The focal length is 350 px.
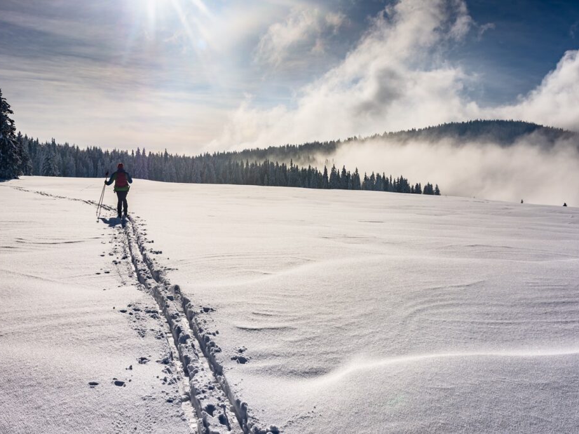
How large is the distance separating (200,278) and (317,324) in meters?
2.56

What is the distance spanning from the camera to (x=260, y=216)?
48.4 ft

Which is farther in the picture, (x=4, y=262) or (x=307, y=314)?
(x=4, y=262)

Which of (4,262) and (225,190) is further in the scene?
(225,190)

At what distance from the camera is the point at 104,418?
2833 millimetres

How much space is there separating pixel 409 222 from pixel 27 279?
12331 millimetres

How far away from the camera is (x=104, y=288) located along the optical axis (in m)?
5.66

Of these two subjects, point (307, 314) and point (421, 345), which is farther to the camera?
point (307, 314)

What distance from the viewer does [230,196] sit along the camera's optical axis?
2648 cm

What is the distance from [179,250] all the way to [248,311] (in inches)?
147

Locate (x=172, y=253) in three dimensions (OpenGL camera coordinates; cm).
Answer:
(-256, -79, -775)

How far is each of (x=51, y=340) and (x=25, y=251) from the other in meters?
4.65

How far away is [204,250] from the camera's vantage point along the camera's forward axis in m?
7.96

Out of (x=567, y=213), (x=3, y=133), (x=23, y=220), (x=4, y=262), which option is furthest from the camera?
(x=3, y=133)

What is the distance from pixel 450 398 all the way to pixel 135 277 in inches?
211

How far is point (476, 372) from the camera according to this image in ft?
10.9

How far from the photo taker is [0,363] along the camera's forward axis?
11.3 ft

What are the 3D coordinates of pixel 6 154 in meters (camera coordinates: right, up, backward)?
(-31.40, 6.98, -39.77)

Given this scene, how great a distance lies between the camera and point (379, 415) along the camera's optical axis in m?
2.83

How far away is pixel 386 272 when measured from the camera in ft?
20.3

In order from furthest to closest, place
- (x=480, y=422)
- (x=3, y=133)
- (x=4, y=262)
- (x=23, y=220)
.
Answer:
(x=3, y=133), (x=23, y=220), (x=4, y=262), (x=480, y=422)

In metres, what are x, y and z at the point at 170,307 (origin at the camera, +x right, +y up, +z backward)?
(-1.67, -1.27, -4.96)

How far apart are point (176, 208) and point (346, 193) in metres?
19.4
